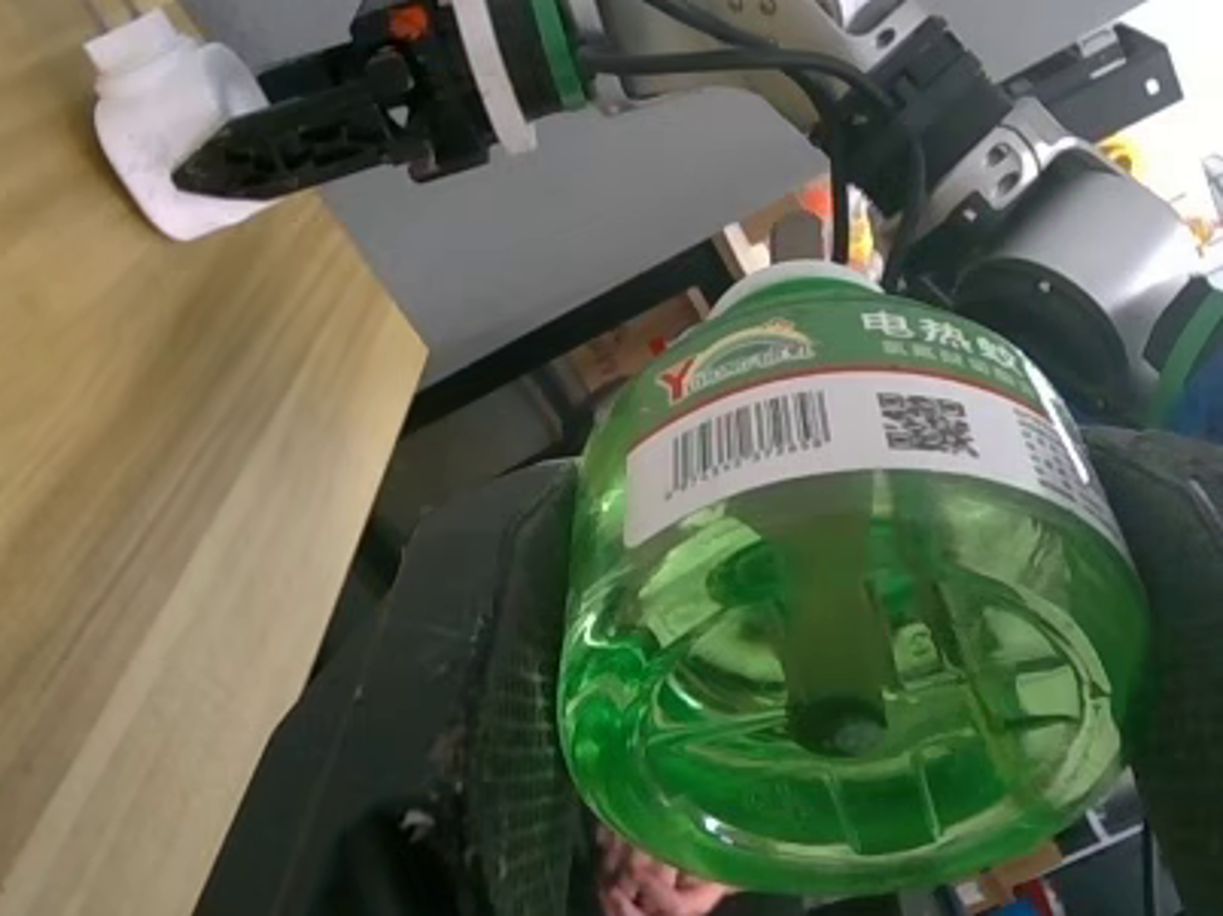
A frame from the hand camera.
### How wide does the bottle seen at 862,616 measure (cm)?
3.9 cm.

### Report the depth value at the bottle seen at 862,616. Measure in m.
0.080 m.

